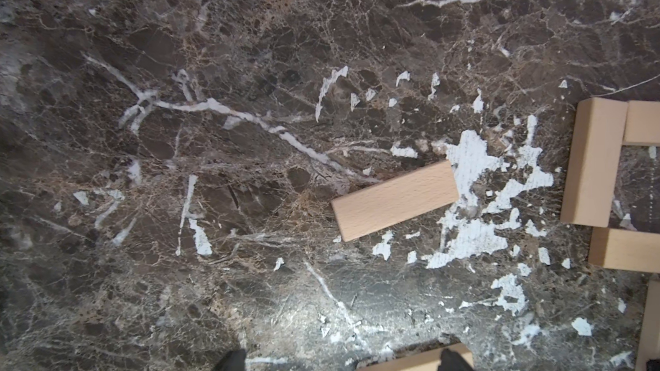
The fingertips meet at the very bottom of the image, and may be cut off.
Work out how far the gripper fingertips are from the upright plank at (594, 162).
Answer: 9.4 in
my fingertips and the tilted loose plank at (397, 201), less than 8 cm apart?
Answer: no
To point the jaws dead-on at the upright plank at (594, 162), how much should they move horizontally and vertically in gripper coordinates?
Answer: right 7.5 in and up 0.9 in
